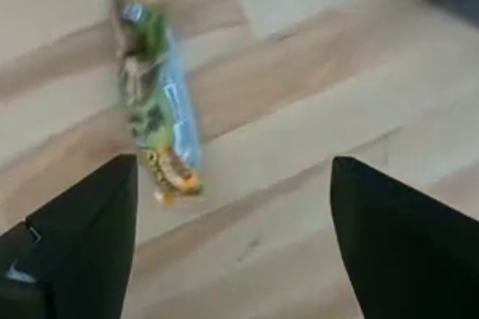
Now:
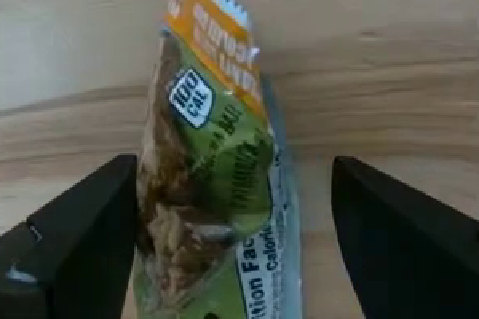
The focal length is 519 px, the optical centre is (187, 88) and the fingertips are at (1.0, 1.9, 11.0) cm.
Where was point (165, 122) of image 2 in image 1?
[125, 24]
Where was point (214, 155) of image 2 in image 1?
[146, 28]
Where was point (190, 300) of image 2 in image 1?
[146, 100]
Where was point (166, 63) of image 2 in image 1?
[118, 2]
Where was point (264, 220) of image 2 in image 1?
[169, 60]
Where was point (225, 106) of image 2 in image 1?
[147, 9]
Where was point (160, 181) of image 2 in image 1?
[127, 48]
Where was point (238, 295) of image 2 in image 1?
[166, 96]
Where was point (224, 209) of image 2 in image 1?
[152, 52]
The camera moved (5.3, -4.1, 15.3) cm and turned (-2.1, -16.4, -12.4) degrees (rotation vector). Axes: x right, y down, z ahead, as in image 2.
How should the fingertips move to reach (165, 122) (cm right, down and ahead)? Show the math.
In image 1: (125, 24)
Lens distortion: small
With the camera's turn undone = (125, 24) rotated by (2.1, 16.4, 12.4) degrees = (291, 8)
Disparity in x = 291 - 165 = 126 px
Pixels from centre = 291 - 187 = 104 px
Depth = (focal length * move right - pixels from centre * move ahead) / disparity = (519 * 5.3 - 104 * 15.3) / 126 = (2750.7 - 1591.2) / 126 = 1159.5 / 126 = 9.2 cm
Right of the camera = (x - centre x) * depth / focal length = (165 - 187) * 9.2 / 519 = -0.4 cm
Down from the camera = (y - centre y) * depth / focal length = (122 - 88) * 9.2 / 519 = 0.6 cm
From the fingertips = (right, down, depth) - fingertips = (-0.4, 0.6, 9.2) - (1.0, 1.9, 11.0) = (-1.4, -1.3, -1.8) cm
Would closing now pinch that exact spot? no
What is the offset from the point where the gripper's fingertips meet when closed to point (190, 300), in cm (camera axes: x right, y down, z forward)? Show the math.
In image 1: (146, 100)
Lens distortion: small
With the camera's turn undone = (146, 100) rotated by (2.1, 16.4, 12.4) degrees = (295, 88)
Disparity in y = 88 - 300 = -212 px
Pixels from centre = 88 - 88 = 0 px
Depth = (focal length * move down - pixels from centre * move ahead) / disparity = (519 * (-4.1) - 0 * 15.3) / (-212) = (-2127.9 - 0) / (-212) = -2127.9 / (-212) = 10.0 cm
Right of the camera = (x - centre x) * depth / focal length = (190 - 187) * 10.0 / 519 = 0.1 cm
Down from the camera = (y - centre y) * depth / focal length = (300 - 88) * 10.0 / 519 = 4.1 cm
From the fingertips = (right, down, depth) - fingertips = (0.1, 4.1, 10.0) - (1.0, 1.9, 11.0) = (-0.9, 2.2, -1.0) cm
Would closing now pinch that exact spot? maybe
